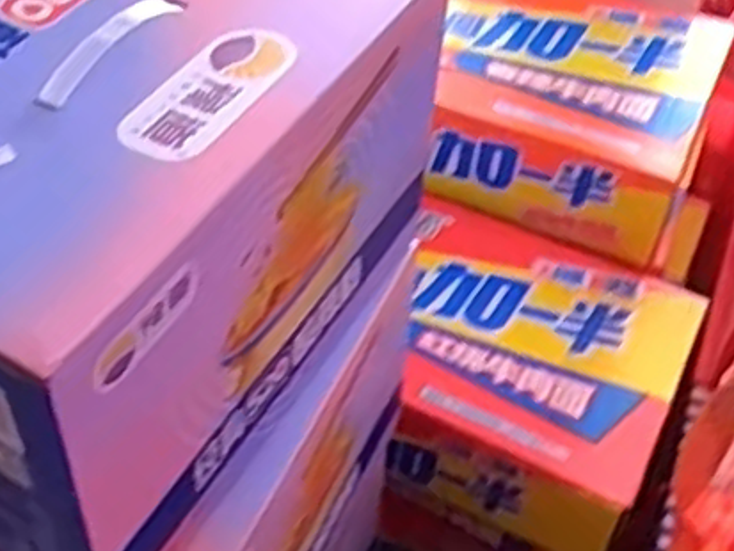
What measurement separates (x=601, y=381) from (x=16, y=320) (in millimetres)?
768

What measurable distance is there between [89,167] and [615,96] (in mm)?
867

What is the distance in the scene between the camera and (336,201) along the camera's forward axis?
2.016 ft

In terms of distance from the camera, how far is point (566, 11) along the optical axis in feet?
4.316

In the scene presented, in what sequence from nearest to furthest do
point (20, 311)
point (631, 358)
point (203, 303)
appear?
point (20, 311) → point (203, 303) → point (631, 358)

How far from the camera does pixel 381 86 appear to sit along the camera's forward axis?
60.0 cm

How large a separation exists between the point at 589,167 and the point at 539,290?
152mm

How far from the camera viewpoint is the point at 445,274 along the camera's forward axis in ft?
3.833

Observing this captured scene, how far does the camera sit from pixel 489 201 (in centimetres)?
124.5

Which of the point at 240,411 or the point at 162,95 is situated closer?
the point at 162,95

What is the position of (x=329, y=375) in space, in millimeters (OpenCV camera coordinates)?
(-27, 70, 723)

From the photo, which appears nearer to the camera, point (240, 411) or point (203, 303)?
point (203, 303)

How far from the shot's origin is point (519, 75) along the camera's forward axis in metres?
1.241

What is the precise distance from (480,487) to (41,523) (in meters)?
0.621

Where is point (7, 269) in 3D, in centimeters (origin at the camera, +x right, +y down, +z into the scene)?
(-15.9, -0.3, 43.9)

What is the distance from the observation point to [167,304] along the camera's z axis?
467 mm

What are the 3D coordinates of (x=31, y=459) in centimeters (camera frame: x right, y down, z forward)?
(-15.6, 8.5, 47.0)

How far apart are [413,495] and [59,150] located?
743mm

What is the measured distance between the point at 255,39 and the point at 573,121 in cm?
68.1

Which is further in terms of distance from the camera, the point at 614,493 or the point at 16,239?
the point at 614,493

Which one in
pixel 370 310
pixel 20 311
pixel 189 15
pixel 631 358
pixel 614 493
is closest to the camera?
pixel 20 311

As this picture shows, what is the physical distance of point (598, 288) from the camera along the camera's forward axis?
1.164 meters

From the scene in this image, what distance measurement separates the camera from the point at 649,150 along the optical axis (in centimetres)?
115.0
